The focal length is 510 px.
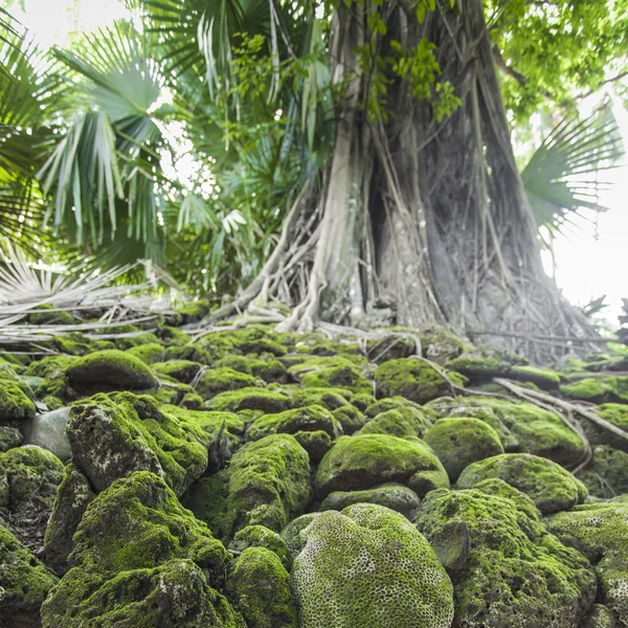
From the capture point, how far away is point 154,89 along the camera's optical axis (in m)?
4.75

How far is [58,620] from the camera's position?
0.82 metres

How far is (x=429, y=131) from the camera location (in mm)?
4684

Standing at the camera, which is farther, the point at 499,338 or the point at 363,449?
the point at 499,338

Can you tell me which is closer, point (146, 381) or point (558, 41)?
point (146, 381)

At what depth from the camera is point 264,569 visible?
969mm

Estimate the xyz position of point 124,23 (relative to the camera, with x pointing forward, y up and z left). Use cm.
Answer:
(457, 263, 172)

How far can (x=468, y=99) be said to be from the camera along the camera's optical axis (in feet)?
15.4

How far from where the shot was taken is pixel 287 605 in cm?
95

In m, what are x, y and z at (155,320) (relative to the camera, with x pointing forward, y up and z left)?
(3.10, -0.04, 0.97)

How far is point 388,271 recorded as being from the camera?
416cm

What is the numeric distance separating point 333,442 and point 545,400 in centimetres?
120

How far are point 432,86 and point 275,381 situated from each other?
141 inches

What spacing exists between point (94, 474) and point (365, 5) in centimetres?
428

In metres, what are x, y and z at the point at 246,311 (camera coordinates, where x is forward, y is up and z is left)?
(3.63, 0.02, 0.48)

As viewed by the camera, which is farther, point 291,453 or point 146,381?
point 146,381

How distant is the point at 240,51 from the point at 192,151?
191cm

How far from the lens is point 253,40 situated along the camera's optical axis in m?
3.89

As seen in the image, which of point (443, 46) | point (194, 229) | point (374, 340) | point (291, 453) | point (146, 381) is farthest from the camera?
point (194, 229)

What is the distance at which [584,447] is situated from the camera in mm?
1841

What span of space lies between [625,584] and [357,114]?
4.15 meters

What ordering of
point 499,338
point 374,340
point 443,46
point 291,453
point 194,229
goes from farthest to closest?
point 194,229 → point 443,46 → point 499,338 → point 374,340 → point 291,453

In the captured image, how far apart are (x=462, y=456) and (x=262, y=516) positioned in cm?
72
